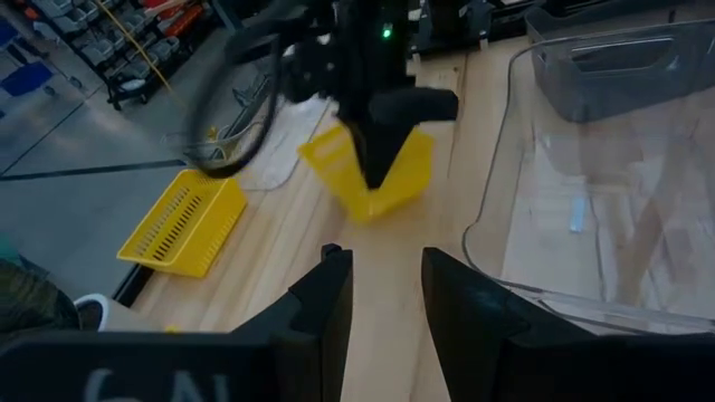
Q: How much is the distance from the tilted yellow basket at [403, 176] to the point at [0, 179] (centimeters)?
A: About 477.6 centimeters
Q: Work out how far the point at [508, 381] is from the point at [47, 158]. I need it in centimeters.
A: About 464.4 centimeters
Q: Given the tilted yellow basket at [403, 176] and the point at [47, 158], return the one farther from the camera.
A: The point at [47, 158]
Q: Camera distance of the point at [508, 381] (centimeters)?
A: About 5.9 centimeters
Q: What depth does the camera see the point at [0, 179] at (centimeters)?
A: About 353.0 centimeters
